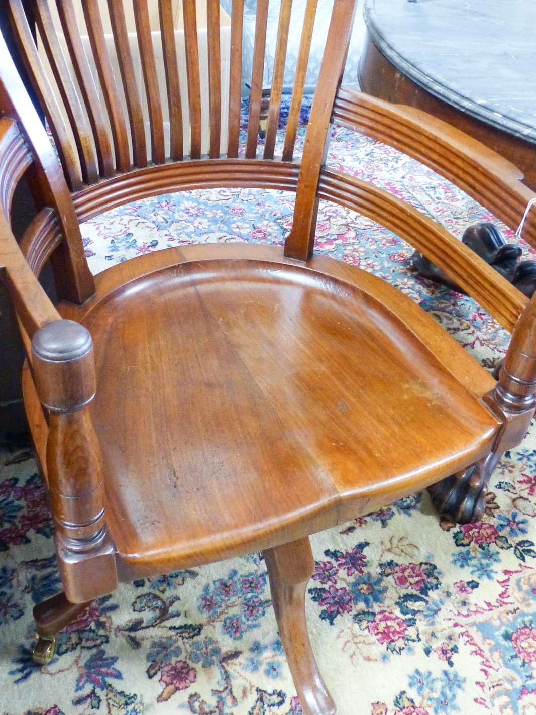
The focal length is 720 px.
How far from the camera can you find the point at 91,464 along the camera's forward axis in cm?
57

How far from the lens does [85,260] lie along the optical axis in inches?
34.9

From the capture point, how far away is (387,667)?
3.53 ft

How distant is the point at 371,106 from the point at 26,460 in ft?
2.80

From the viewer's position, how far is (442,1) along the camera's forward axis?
1.17m

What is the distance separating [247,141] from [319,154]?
4.2 inches

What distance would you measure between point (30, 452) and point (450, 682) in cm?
80

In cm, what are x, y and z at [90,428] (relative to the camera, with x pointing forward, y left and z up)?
(55, 14, -5)

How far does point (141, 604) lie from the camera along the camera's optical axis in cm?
112

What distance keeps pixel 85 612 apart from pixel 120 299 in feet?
1.60

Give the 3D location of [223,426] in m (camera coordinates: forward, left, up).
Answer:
(0.78, 0.05, -0.07)

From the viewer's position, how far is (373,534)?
1.26 metres

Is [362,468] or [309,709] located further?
[309,709]

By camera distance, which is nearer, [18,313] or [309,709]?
[18,313]

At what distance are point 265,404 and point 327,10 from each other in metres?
1.91

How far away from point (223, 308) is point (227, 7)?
76.3 inches

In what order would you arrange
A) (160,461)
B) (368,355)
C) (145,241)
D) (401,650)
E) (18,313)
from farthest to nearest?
(145,241), (401,650), (368,355), (160,461), (18,313)

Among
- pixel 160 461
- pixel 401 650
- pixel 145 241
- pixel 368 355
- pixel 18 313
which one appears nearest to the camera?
pixel 18 313

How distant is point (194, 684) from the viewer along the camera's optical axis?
1.04 meters

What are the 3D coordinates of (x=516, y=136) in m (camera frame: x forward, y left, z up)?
(0.85, -0.30, 0.27)

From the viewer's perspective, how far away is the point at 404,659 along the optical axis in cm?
108

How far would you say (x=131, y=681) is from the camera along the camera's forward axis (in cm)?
103

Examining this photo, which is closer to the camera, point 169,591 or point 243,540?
point 243,540
